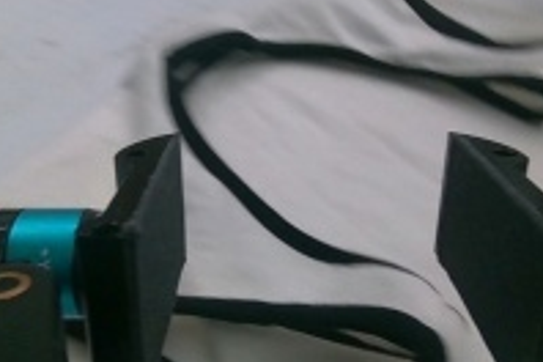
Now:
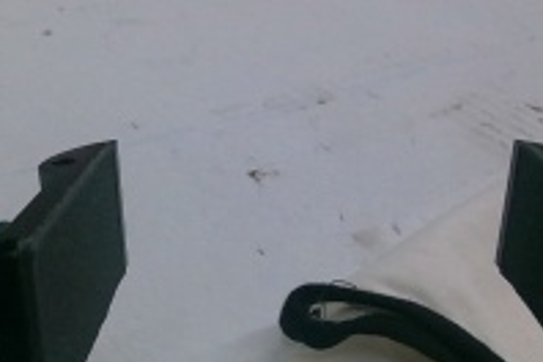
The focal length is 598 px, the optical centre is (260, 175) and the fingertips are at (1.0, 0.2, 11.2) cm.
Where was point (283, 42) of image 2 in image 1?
out of view
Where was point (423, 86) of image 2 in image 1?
[115, 19]
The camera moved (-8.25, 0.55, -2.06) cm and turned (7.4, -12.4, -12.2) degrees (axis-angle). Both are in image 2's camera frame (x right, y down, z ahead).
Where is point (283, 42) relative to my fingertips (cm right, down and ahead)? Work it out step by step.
Same point in image 1: out of view, so can't triangulate
Depth ≈ 35.0 cm
Right of the camera = (x - centre x) · depth / focal length = (283 - 260) · 35.0 / 598 = 1.3 cm
Down from the camera = (y - centre y) · depth / focal length = (42 - 175) · 35.0 / 598 = -7.8 cm
Offset = (right, down, depth) - fingertips = (1.3, -7.8, 35.0) - (1.0, 0.2, 11.2) = (0.3, -8.0, 23.8) cm
Would closing now pinch that exact spot? no
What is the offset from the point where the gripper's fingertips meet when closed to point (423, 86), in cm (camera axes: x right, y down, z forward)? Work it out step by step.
Same point in image 1: (115, 19)
Lens distortion: small
Corrected for the turn = (115, 19) rotated by (-7.4, 12.4, 12.2) degrees = (275, 89)
Parallax in x = 275 - 423 = -148 px
Pixels from centre = 275 - 260 = 15 px
Depth = (focal length · move right - pixels from centre · move ahead) / parallax = (598 · (-8.25) - 15 · (-2.06)) / (-148) = (-4933.5 - (-30.9)) / (-148) = -4902.6 / (-148) = 33.1 cm
Right of the camera = (x - centre x) · depth / focal length = (423 - 260) · 33.1 / 598 = 9.0 cm
Down from the camera = (y - centre y) · depth / focal length = (86 - 175) · 33.1 / 598 = -4.9 cm
Offset = (right, down, depth) - fingertips = (9.0, -4.9, 33.1) - (1.0, 0.2, 11.2) = (8.0, -5.1, 21.9) cm
Would closing now pinch that exact spot? no
